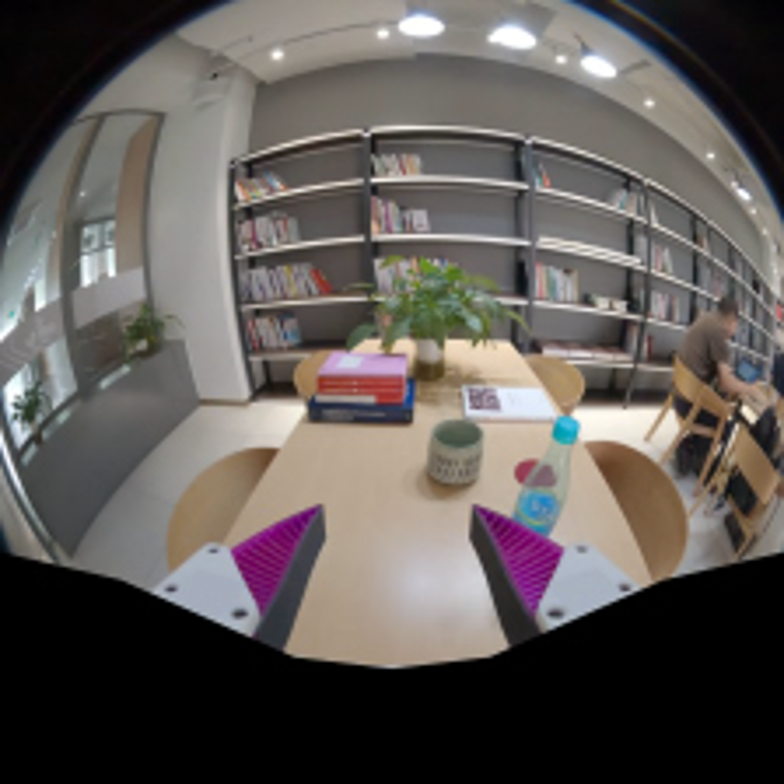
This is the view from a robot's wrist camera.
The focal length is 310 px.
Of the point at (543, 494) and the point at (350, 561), the point at (350, 561) is lower.
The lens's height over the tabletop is 39 centimetres.
